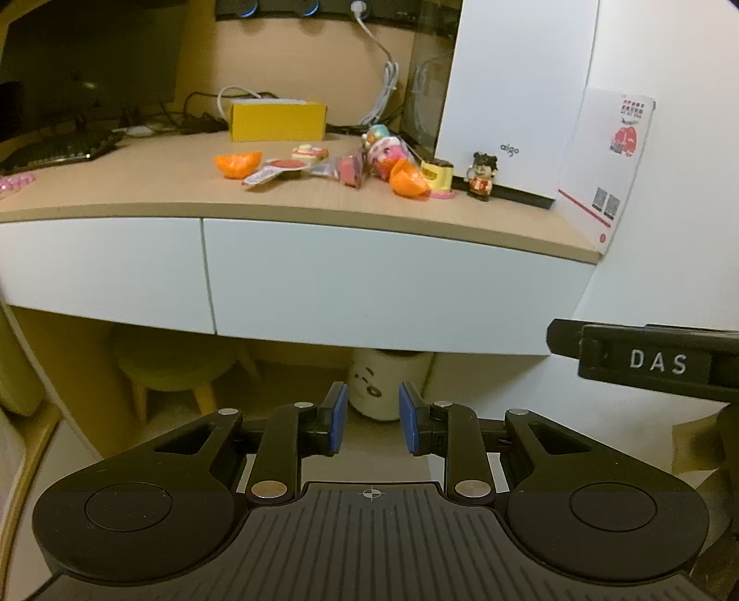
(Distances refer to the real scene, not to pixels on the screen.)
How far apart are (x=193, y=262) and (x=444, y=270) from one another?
0.961ft

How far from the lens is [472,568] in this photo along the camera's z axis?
0.039 metres

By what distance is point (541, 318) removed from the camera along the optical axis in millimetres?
435

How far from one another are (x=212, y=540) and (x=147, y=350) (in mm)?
958

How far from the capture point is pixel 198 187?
1.183 ft

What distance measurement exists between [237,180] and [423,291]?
0.266m

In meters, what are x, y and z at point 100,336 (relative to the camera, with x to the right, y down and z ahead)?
(-0.765, 0.085, 0.727)

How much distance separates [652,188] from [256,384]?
1217 millimetres

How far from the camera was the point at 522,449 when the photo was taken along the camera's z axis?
0.073 meters

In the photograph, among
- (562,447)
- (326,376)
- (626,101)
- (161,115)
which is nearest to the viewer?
(562,447)

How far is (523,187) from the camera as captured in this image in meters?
0.478

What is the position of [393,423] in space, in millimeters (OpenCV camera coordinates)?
(64, 401, 1129)

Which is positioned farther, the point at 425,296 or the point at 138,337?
the point at 138,337

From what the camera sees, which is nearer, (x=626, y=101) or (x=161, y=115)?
(x=626, y=101)

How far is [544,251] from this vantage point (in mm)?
378

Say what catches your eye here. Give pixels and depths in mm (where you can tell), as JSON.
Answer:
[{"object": "little figurine", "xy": [483, 178], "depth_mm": 442}, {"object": "keyboard", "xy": [56, 148]}, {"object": "green stool", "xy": [176, 365], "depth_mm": 770}, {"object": "yellow cup toy", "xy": [437, 178], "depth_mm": 416}, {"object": "yellow box", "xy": [277, 120], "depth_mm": 624}, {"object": "orange half-shell", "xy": [409, 180], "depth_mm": 394}]

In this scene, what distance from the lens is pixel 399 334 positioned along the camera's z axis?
0.436 metres

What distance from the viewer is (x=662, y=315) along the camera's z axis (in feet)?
0.895
